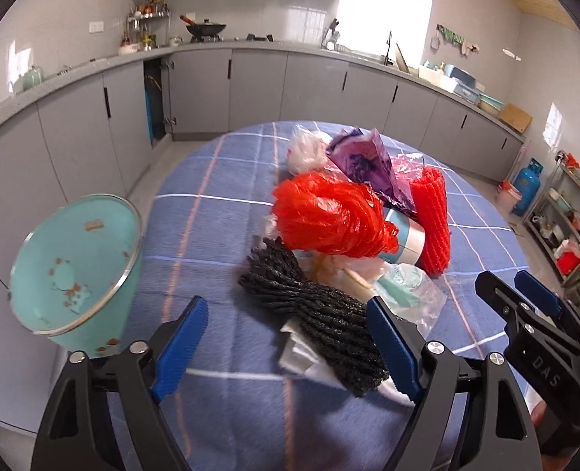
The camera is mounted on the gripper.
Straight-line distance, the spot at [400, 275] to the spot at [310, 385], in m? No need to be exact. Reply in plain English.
A straight line from the spot at [400, 275] to the spot at [310, 385] would be 0.10 m long.

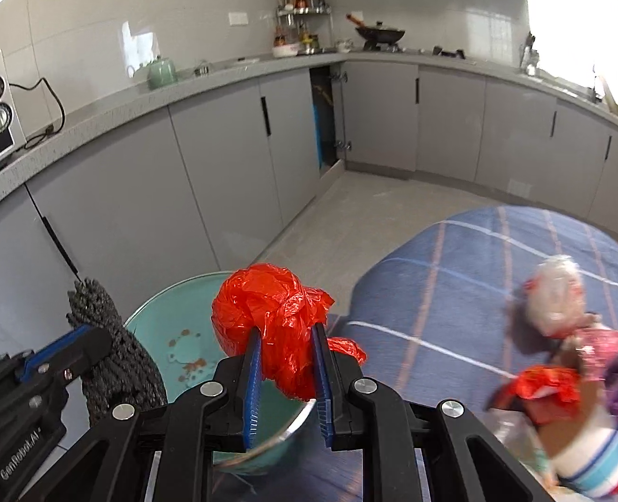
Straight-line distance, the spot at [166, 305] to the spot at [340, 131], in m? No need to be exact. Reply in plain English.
A straight line from the spot at [166, 305] to the spot at [340, 131] would be 1.67 m long.

